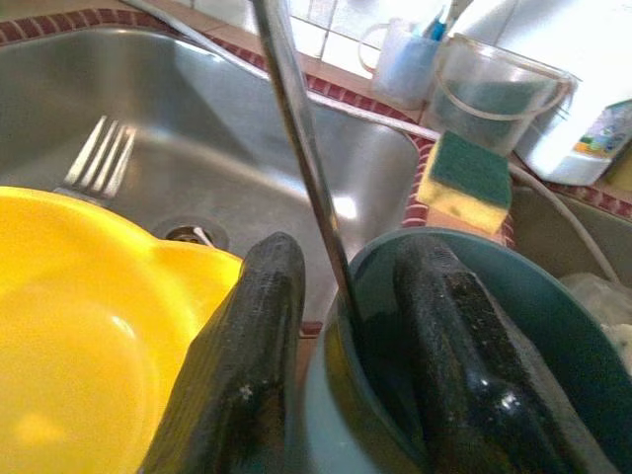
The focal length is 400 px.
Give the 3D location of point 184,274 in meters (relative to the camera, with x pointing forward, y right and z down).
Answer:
(0.134, -0.045, 0.015)

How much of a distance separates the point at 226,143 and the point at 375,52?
22.5 cm

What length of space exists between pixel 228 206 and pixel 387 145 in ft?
0.69

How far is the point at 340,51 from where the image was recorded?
1.679 feet

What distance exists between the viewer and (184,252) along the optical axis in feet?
0.44

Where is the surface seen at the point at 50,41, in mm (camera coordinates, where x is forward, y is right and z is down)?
(404, -271, -192)

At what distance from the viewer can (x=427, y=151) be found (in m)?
0.41

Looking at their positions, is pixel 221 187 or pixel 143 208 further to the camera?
pixel 221 187

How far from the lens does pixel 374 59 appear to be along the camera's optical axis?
1.638ft

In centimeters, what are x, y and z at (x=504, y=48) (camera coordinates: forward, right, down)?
(45.1, 21.3, -20.7)

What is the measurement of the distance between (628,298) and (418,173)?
0.961 ft

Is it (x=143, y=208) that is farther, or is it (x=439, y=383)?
(x=143, y=208)

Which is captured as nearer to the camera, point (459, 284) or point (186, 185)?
point (459, 284)

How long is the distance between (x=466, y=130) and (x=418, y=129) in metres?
0.05

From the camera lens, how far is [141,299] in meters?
0.14

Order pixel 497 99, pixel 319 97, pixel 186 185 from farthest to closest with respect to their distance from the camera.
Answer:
1. pixel 186 185
2. pixel 319 97
3. pixel 497 99

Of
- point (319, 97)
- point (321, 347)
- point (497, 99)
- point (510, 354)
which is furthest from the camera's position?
point (319, 97)

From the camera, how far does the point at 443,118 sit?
1.330 feet

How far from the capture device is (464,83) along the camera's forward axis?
38.8cm

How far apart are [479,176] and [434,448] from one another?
1.007 ft

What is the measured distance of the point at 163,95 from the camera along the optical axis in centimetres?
51.1

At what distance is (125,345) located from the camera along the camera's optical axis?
0.465ft
